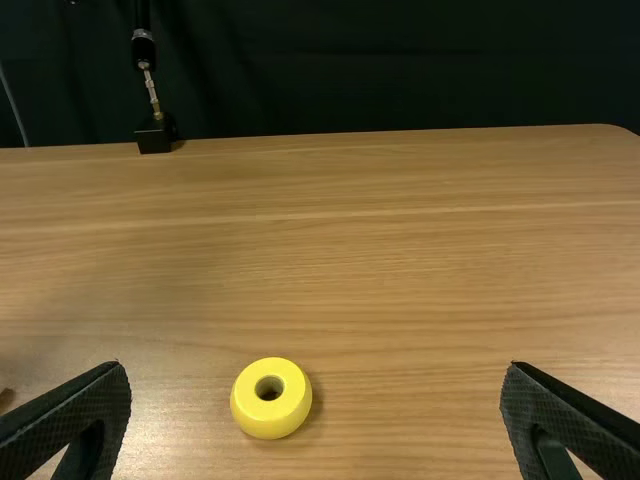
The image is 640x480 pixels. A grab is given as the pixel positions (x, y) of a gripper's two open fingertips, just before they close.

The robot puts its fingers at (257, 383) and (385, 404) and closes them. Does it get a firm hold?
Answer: No

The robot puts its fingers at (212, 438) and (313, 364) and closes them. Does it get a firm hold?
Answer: Yes

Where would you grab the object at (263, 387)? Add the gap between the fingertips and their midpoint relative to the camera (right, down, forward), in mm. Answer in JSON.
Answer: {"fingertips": [[216, 418], [328, 390]], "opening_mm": 70, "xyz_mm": [-25, 101, 239]}

